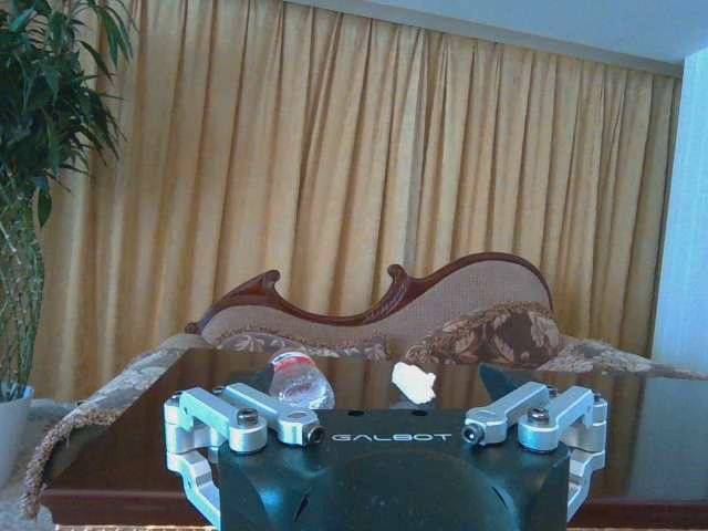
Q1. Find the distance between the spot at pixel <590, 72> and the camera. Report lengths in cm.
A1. ~277.3 cm

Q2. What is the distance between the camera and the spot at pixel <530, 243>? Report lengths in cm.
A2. ~272.0 cm

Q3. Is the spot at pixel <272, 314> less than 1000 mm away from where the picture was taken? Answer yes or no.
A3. no

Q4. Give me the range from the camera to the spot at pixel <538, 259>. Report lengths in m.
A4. ~2.694 m

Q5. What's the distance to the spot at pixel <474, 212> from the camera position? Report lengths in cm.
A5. ~268.1 cm

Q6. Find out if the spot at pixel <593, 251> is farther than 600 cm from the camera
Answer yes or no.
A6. no

